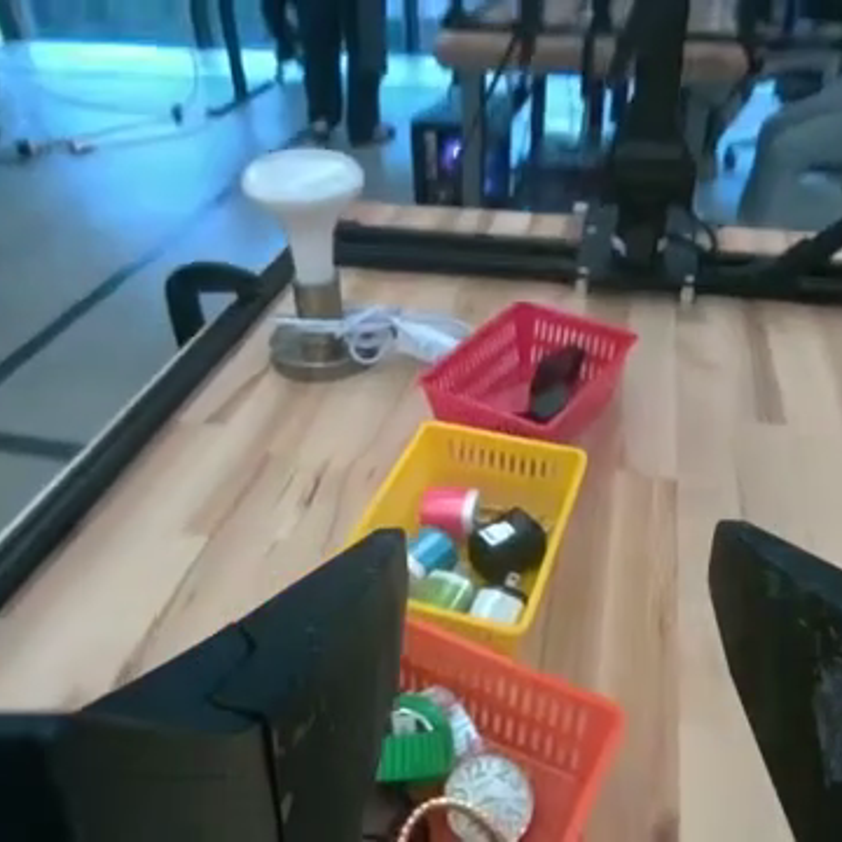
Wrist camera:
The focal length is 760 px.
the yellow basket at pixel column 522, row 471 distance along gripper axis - 14.4 inches
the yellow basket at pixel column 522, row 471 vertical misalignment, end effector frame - down by 5.6 inches
